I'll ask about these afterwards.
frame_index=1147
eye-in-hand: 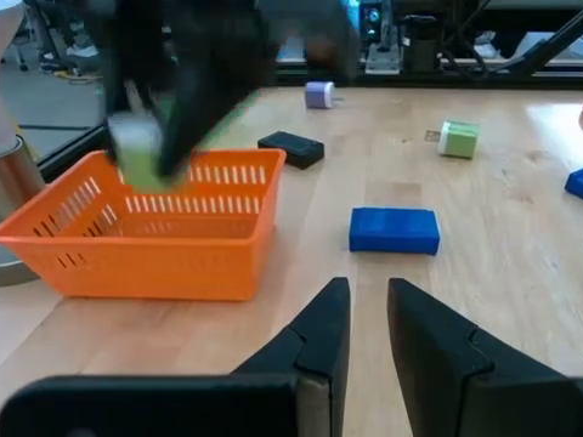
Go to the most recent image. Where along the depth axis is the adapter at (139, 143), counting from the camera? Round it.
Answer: Estimated at 20 cm.
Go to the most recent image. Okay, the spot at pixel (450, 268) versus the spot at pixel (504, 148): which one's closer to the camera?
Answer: The nearer one is the spot at pixel (450, 268).
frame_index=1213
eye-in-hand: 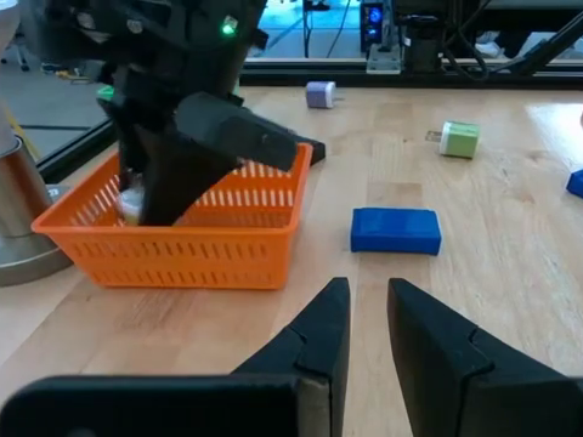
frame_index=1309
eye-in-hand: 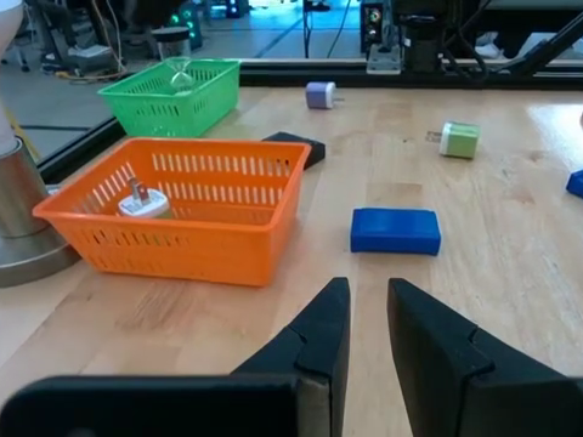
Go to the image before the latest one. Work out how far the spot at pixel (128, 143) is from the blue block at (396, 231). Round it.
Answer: 18 cm or so.
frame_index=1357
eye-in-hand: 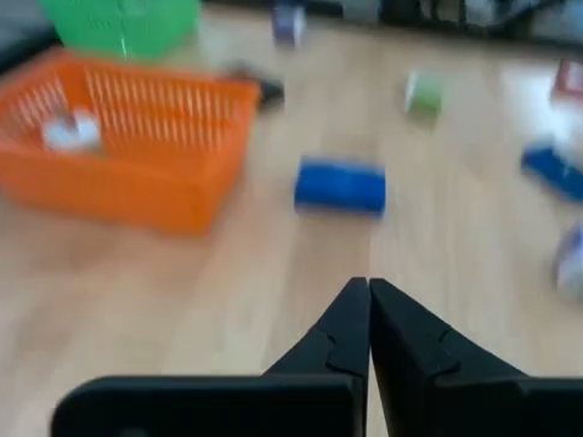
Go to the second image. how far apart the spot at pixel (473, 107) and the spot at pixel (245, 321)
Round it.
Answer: The distance is about 42 cm.
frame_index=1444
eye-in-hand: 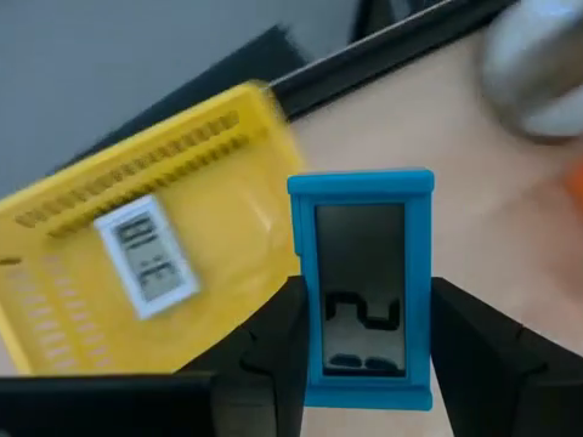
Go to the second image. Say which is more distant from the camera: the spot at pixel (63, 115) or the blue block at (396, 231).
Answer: I think the spot at pixel (63, 115).
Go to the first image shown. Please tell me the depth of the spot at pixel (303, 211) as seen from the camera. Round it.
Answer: Estimated at 33 cm.
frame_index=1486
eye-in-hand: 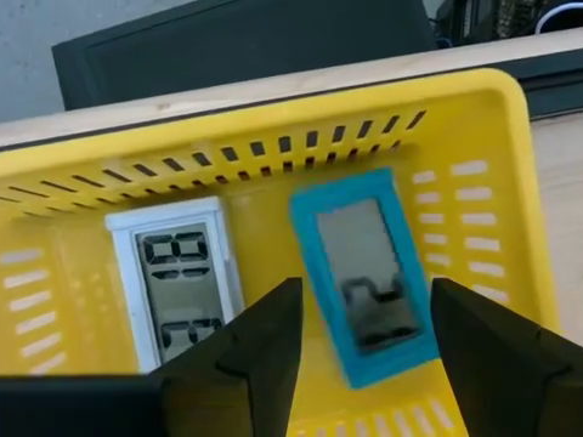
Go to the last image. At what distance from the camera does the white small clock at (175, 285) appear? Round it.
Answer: I'd estimate 13 cm.
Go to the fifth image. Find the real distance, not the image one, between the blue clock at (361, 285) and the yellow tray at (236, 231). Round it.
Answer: ~16 cm
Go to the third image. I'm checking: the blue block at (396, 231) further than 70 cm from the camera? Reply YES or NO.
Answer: NO
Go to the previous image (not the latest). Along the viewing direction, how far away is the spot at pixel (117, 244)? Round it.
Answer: I'd say 23 cm.
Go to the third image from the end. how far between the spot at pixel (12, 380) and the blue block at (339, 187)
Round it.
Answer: Roughly 20 cm.
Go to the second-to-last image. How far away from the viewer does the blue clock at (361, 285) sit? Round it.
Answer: About 10 cm.
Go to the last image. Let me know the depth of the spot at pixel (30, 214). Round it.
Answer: Roughly 13 cm from the viewpoint.
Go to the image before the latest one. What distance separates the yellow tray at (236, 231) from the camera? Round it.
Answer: 25 cm, roughly.
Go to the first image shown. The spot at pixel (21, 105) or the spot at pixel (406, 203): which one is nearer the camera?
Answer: Pretty sure it's the spot at pixel (406, 203).
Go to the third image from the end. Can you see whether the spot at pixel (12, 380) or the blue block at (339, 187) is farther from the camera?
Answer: Probably the blue block at (339, 187).
